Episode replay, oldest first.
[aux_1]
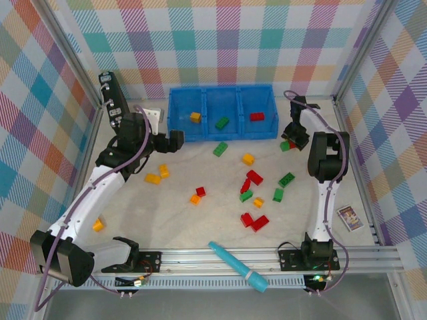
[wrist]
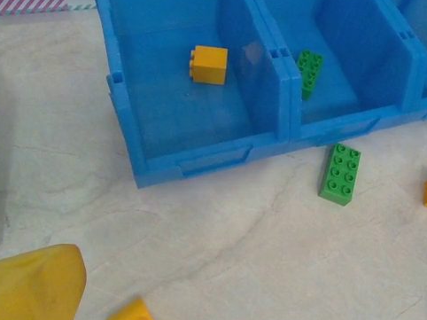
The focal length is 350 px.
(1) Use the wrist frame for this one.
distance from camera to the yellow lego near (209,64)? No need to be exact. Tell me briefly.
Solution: I'd say 16 in.
